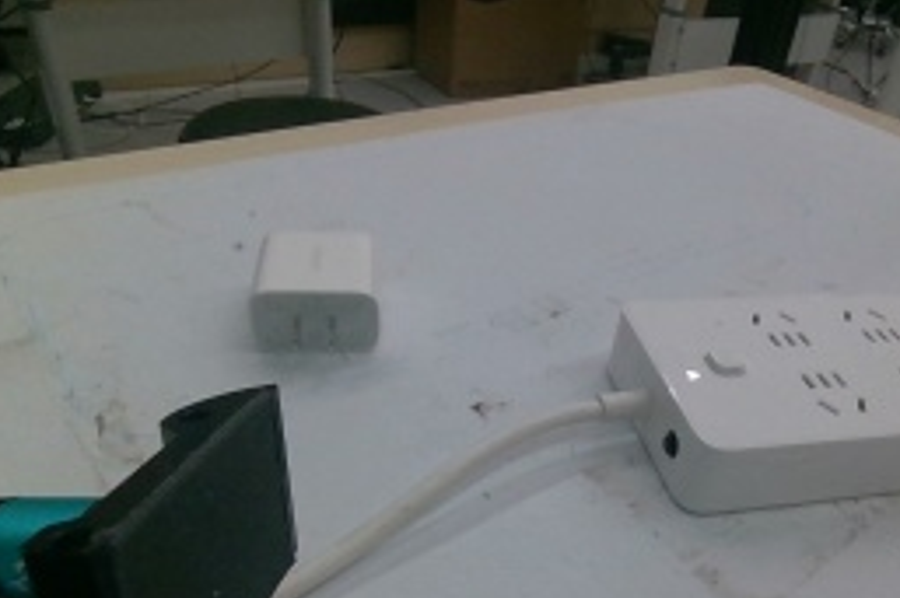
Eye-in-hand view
In the robot's view, is the white plug-in charger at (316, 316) narrower than 1.2 inches?
A) Yes
B) No
B
Which horizontal direction does the white plug-in charger take toward the white power strip in this image, right or left?
A) right
B) left
A
